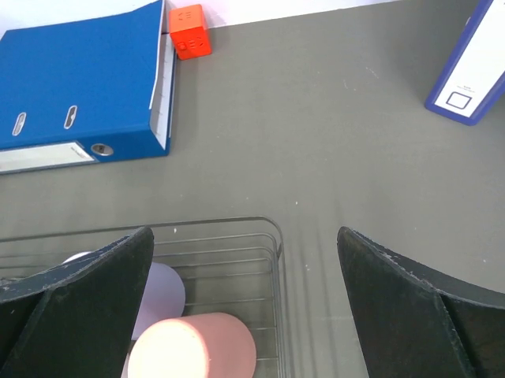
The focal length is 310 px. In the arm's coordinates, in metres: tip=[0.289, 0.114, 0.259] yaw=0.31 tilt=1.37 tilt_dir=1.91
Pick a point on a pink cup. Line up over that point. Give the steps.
Pink cup: at (193, 346)
Going straight down, the gripper lands at: (280, 305)
Error right in the image ≈ -0.053 m
Error up in the image ≈ -0.046 m
Image right, in the arm's axes = (cos(yaw), sin(yaw)) = (cos(0.31), sin(0.31)) = (0.952, 0.305)
Image up, in the arm's axes = (-sin(yaw), cos(yaw)) = (-0.305, 0.952)
Move = error right · image right + error up · image up = -0.053 · (0.952, 0.305) + (-0.046) · (-0.305, 0.952) = (-0.036, -0.060) m
Goal = tip + move = (0.289, 0.114) + (-0.036, -0.060) = (0.253, 0.054) m
Distance to move = √((-0.036)² + (-0.060)²) = 0.070 m
Lined up before the move (within 0.02 m)? 0.070 ≥ 0.02, so no
